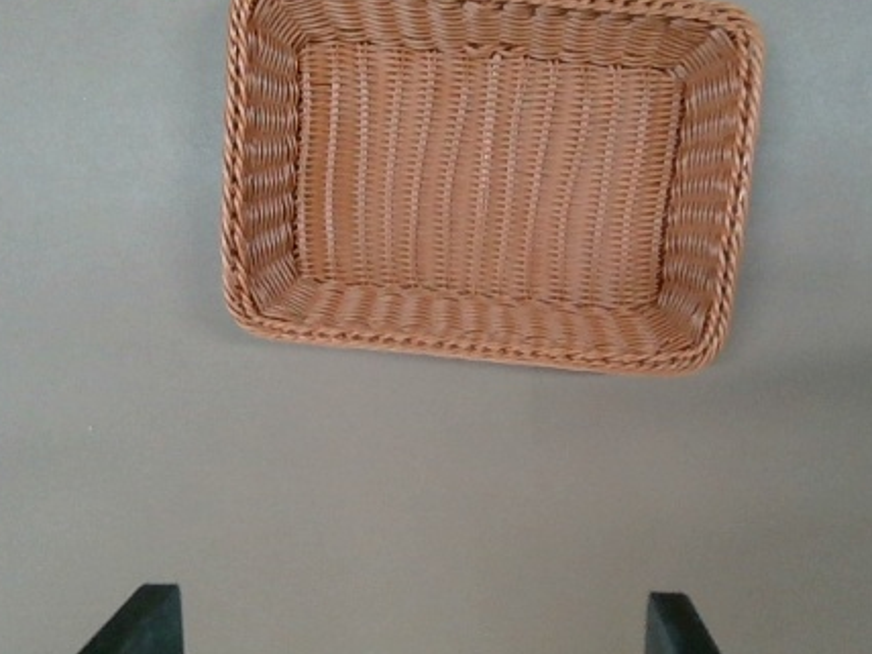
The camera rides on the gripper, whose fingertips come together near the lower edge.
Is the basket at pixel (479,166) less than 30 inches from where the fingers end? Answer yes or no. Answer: Yes
